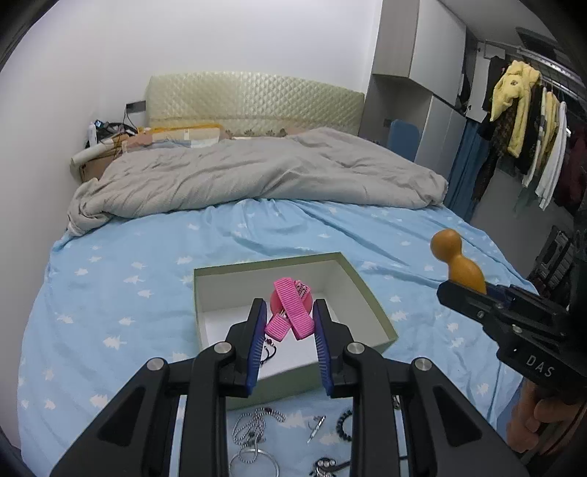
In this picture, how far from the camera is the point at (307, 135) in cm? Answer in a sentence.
The scene depth at the point at (307, 135) is 125.6 cm.

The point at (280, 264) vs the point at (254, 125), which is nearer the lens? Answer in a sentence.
Looking at the point at (280, 264) and the point at (254, 125), the camera sits closer to the point at (280, 264).

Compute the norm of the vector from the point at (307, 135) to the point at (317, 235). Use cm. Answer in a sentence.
Measured in 3D, the distance from the point at (307, 135) to the point at (317, 235) is 91.4 cm.

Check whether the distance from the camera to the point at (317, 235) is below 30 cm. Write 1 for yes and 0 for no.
0

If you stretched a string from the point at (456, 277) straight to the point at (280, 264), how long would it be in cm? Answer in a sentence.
The point at (280, 264) lies at a distance from the point at (456, 277) of about 25.9 cm.

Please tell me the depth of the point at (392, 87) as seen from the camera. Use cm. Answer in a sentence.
Measured from the camera, the point at (392, 87) is 159.9 cm away.

